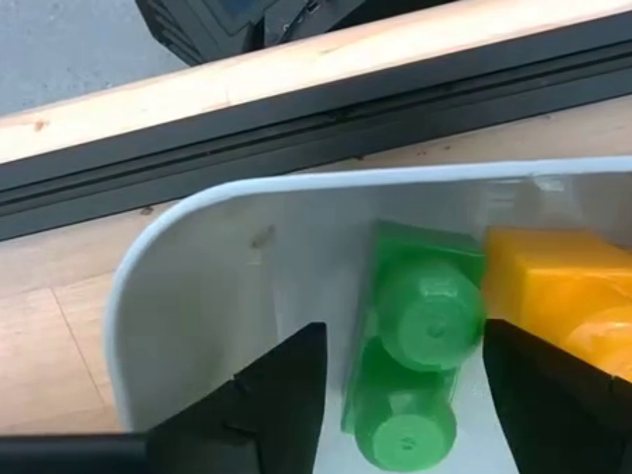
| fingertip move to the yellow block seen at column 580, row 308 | Right by 3.6 centimetres, up by 1.3 centimetres, back by 1.1 centimetres. |
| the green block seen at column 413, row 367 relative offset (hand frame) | Right by 0.2 centimetres, down by 0.7 centimetres, back by 0.3 centimetres. |
